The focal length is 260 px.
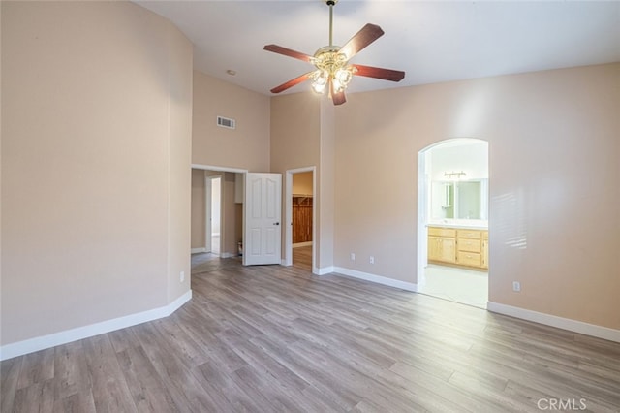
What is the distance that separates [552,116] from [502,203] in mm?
1133

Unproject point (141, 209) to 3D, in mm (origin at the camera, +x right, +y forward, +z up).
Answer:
(-1985, 3100, -40)

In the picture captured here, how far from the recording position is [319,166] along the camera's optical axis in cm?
522

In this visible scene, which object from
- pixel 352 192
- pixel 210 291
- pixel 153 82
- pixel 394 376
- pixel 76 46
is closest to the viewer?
pixel 394 376

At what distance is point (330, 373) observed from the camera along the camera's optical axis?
221 cm

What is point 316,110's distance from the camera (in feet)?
17.2

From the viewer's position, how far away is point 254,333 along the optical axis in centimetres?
288

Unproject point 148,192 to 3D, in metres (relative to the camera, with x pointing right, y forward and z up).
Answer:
(-1.93, 3.14, 0.17)

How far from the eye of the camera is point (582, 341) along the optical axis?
279 cm

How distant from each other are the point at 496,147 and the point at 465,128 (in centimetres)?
50

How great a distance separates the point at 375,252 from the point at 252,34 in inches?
153

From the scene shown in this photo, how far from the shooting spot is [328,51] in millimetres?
2436

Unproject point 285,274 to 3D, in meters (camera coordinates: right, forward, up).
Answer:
(-0.49, 5.18, -1.35)

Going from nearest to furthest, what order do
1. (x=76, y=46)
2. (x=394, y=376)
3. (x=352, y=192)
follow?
(x=394, y=376), (x=76, y=46), (x=352, y=192)

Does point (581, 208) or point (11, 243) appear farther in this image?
point (581, 208)

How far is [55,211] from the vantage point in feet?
8.48

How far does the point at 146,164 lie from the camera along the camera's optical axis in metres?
3.12

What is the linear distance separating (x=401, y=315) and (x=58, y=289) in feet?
12.5

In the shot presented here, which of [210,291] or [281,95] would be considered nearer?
[210,291]

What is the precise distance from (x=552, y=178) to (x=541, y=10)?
1.82 meters

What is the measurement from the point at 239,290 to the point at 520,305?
3.93 metres

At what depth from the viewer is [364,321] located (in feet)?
10.5

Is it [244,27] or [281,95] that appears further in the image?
[281,95]
